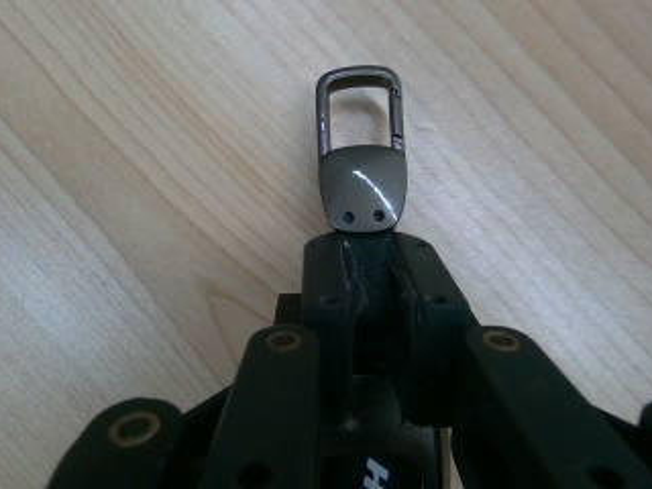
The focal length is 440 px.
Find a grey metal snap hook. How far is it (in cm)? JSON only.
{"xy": [361, 170], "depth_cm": 8.5}
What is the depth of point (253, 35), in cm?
12.3
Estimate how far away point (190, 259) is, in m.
0.120
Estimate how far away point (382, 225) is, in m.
0.084
